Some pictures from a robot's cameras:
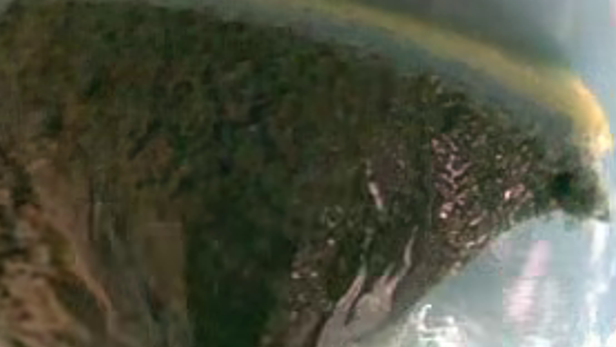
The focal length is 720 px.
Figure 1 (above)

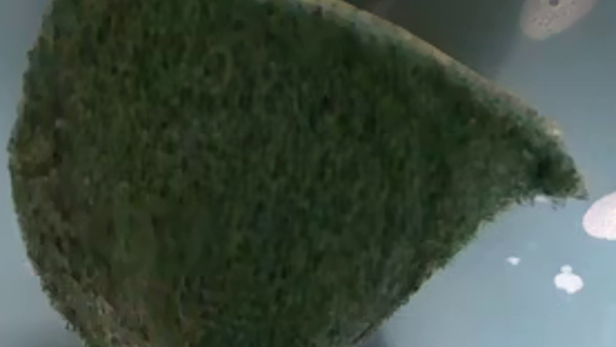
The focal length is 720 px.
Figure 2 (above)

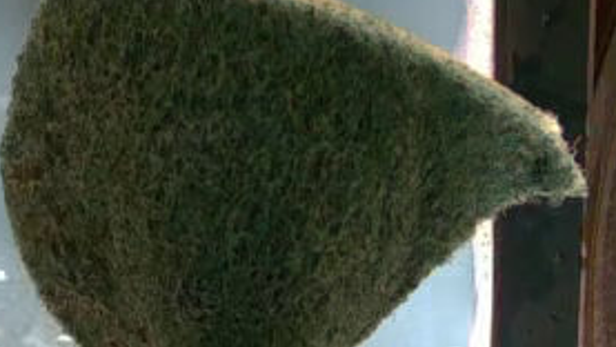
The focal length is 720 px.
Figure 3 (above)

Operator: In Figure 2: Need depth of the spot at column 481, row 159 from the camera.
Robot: approximately 3.3 inches
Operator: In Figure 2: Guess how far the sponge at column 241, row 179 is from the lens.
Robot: approximately 3.2 inches
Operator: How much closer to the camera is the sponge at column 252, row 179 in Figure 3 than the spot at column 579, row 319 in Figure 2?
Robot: 1.8 inches
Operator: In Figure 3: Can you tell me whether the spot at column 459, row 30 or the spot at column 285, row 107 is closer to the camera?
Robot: the spot at column 285, row 107
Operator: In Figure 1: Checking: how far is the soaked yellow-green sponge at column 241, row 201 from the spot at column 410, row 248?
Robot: approximately 0.8 inches
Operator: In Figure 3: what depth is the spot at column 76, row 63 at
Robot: approximately 3.3 inches
